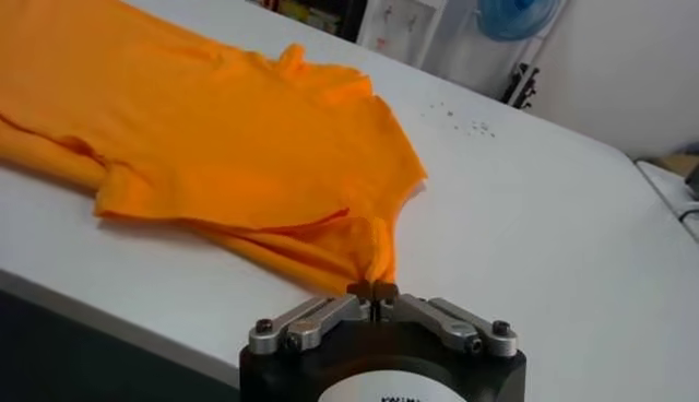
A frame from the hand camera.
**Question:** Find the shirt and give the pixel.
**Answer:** (209, 142)

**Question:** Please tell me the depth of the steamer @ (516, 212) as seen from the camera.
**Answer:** I'd need a view that shows the steamer, and this one doesn't.

